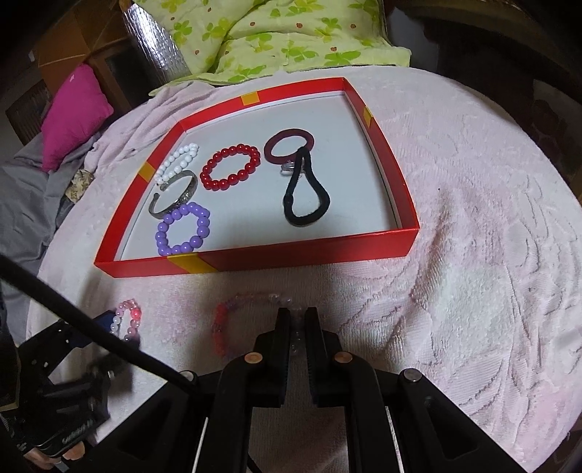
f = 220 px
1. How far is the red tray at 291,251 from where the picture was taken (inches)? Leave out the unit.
4.8
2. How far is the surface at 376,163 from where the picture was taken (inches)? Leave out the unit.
6.7
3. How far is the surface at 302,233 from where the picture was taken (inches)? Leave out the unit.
5.8
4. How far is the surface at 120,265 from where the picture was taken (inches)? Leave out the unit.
5.7
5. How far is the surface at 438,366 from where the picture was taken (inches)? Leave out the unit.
3.6
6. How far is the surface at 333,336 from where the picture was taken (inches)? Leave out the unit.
3.7
